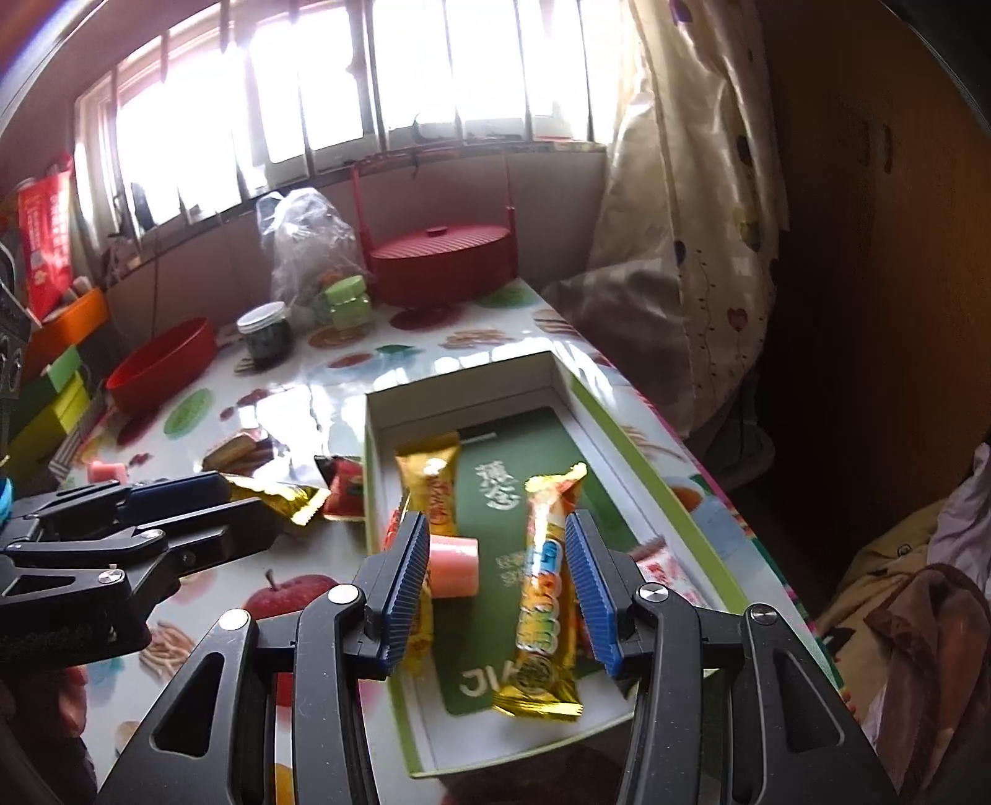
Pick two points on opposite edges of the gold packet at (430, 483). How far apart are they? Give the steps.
Real span ~ 2.9 cm
Endpoints: (402, 483), (454, 484)
Span in the image = sqrt((454 - 402)**2 + (484 - 483)**2) = 52 px
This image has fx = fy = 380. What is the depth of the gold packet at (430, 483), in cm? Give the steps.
Distance from the camera = focal length * real span / span in the image = 380 * 2.9 / 52 = 21.2 cm
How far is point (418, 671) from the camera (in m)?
0.148
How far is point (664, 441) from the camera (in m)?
0.250
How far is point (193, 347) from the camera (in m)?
0.419
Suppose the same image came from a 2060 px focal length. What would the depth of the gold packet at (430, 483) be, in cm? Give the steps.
Distance from the camera = focal length * real span / span in the image = 2060 * 2.9 / 52 = 114.9 cm
